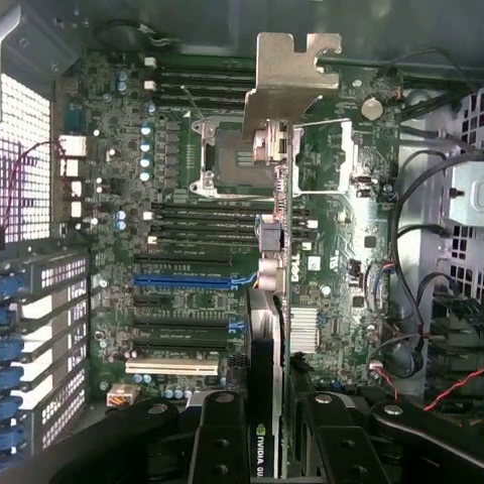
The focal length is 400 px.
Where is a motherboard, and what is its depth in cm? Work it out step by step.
Position in the image: (179, 224)
Edges: (86, 227), (387, 238)
Span in pixels = sqrt((387 - 86)**2 + (238 - 227)**2) = 301 px
Real span ~ 28.5 cm
Distance from the camera = focal length * real span / span in pixels = 400 * 28.5 / 301 = 37.9 cm
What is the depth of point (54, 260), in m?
0.297
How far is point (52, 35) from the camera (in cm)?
26.6
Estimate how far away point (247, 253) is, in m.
0.375
